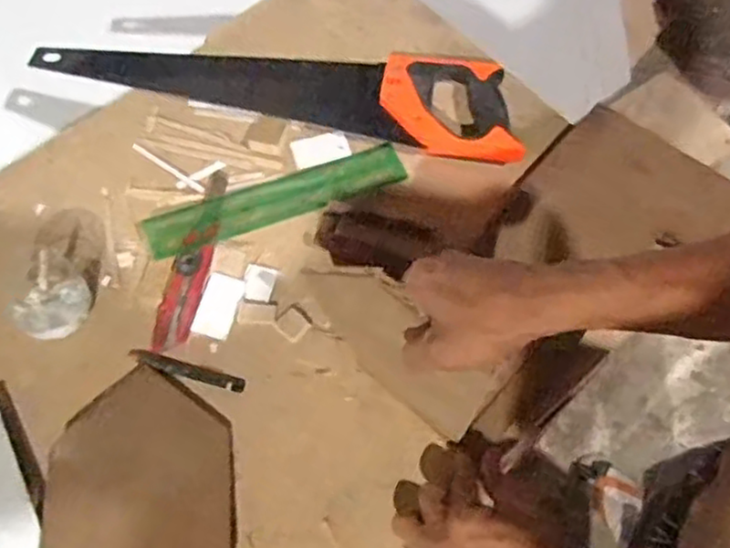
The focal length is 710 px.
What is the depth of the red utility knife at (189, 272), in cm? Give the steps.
Edge pixels: (223, 171), (163, 352)
True size across the view ≈ 17.5 cm
Apparent size = √((223 - 163)² + (352 - 171)²) = 191 px
Distance from the camera = focal length · true size / apparent size = 710 · 17.5 / 191 = 65.1 cm
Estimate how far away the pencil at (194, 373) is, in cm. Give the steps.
Edge pixels: (128, 354), (245, 387)
True size across the view ≈ 10.4 cm
Apparent size = √((245 - 128)² + (387 - 354)²) = 122 px
Distance from the camera = focal length · true size / apparent size = 710 · 10.4 / 122 = 60.5 cm
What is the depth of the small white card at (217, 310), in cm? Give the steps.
Edge pixels: (230, 276), (208, 337)
True size across the view ≈ 5.7 cm
Apparent size = √((230 - 208)² + (337 - 276)²) = 65 px
Distance from the camera = focal length · true size / apparent size = 710 · 5.7 / 65 = 62.3 cm
